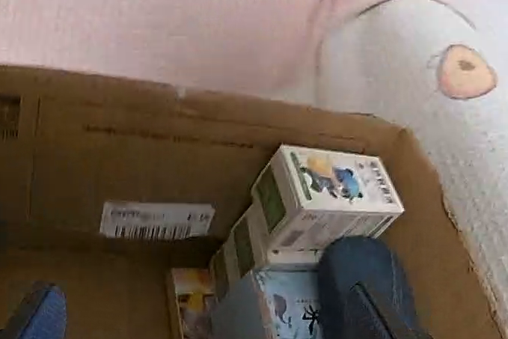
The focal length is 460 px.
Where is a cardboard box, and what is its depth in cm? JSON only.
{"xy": [317, 195], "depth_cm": 26.4}
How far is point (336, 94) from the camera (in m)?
0.42
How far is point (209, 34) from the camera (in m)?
0.56
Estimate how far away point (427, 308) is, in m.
0.26
